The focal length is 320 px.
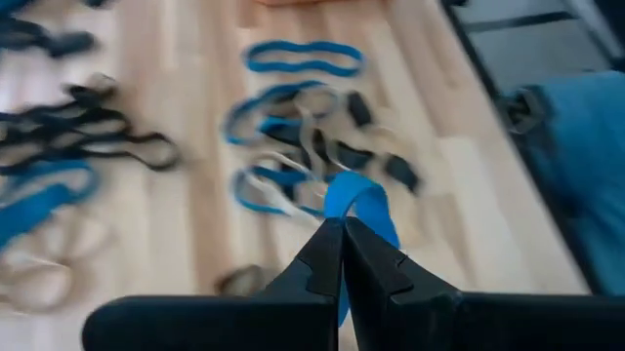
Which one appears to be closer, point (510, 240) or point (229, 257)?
point (229, 257)

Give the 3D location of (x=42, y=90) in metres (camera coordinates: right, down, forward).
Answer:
(-0.337, -0.109, 0.387)

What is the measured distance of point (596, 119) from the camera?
20.29 inches

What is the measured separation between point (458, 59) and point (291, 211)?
0.328 metres

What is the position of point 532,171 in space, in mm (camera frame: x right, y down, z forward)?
(270, -9, 389)

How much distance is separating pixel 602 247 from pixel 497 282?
0.468 ft

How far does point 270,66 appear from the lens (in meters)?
0.416

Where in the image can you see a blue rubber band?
[356, 201]

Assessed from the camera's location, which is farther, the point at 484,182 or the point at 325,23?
the point at 325,23

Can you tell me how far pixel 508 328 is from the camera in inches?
1.42

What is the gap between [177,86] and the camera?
40.3 centimetres

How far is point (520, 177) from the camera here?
0.386 metres

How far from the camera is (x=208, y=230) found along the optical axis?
33.6 centimetres

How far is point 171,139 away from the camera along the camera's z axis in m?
0.371

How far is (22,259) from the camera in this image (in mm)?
308

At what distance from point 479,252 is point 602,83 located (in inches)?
17.76

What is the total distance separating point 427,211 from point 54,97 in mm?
469

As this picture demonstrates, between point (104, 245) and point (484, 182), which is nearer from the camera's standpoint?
point (104, 245)
